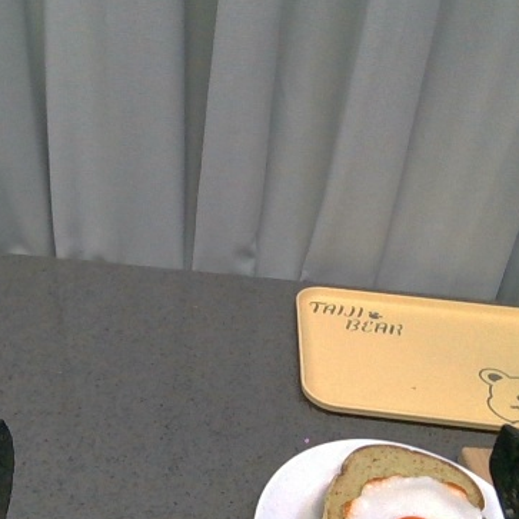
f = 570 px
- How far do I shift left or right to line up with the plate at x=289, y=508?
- Right by 5.7 cm
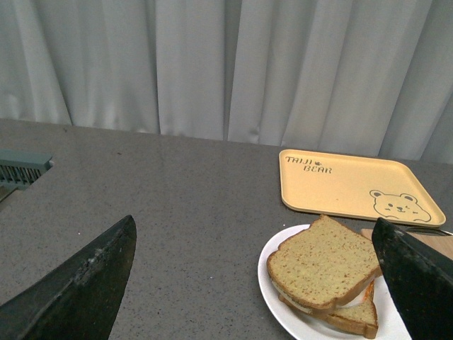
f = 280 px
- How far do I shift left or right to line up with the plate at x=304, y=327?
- Right by 8.1 cm
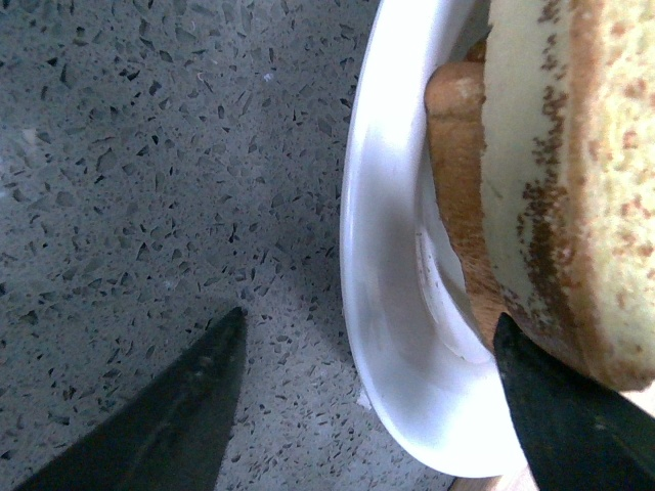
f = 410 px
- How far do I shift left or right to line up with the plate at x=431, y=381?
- Right by 1.8 cm
